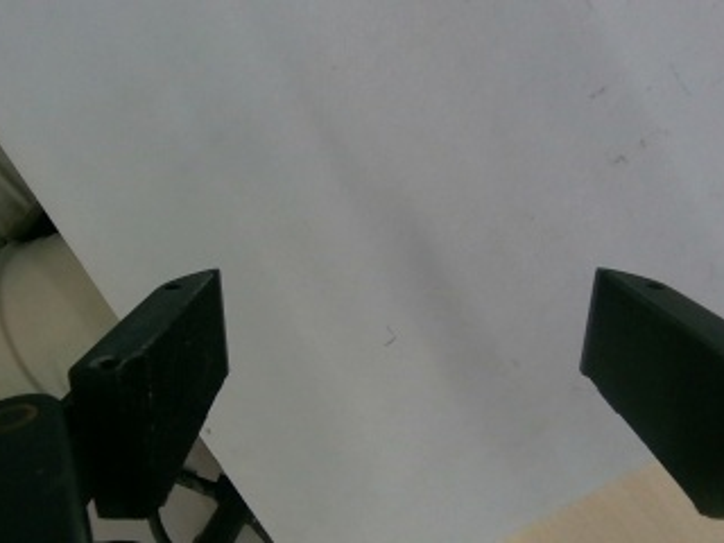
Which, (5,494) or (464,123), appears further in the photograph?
(464,123)

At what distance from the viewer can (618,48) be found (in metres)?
0.18

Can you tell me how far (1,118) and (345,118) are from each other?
0.500ft

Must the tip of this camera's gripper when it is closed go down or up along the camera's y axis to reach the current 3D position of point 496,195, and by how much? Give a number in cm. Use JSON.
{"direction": "up", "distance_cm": 3.7}

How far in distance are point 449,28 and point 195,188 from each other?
12.2cm

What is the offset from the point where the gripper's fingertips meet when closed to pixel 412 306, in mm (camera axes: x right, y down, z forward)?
(13, 8, 93)

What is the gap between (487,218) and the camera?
7.80 inches

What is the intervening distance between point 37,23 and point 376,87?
0.485 ft

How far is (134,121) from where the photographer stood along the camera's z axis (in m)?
0.21

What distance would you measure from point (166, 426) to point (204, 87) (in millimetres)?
165

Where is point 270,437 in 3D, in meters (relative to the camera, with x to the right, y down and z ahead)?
(-0.041, 0.074, 0.220)

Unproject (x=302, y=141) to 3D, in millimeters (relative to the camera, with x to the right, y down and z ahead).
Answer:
(-25, -53, 202)

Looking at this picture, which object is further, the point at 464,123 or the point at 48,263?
the point at 48,263

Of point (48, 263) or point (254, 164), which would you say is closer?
point (254, 164)

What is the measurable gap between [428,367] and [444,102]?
108 mm

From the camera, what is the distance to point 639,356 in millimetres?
86

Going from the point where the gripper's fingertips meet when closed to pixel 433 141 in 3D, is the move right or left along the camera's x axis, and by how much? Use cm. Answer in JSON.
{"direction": "right", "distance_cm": 2.0}

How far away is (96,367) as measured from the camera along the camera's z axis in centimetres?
6.7

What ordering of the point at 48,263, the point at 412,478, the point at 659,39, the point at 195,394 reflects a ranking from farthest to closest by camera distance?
1. the point at 48,263
2. the point at 412,478
3. the point at 659,39
4. the point at 195,394

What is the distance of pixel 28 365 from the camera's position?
1.082ft

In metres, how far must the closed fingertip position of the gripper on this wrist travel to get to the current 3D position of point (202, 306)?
0.04

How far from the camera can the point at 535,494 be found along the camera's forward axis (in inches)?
8.31

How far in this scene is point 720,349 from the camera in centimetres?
6.9

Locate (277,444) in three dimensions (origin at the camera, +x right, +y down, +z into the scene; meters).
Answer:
(-0.038, 0.078, 0.220)

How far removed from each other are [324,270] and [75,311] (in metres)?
0.22

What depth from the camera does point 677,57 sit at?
0.603 ft

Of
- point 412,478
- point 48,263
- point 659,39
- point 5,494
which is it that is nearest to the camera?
point 5,494
